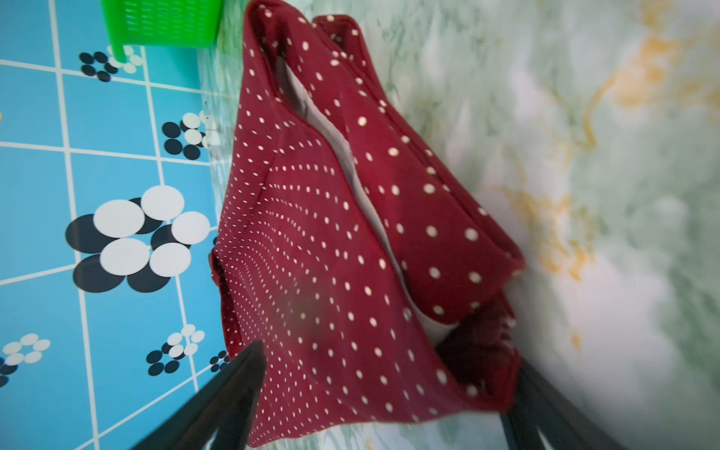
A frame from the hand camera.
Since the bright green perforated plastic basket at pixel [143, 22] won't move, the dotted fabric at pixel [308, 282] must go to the left in the image to meet it.
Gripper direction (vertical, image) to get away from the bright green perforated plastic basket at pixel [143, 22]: down.
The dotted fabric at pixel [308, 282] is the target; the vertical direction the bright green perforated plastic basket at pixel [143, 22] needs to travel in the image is down.
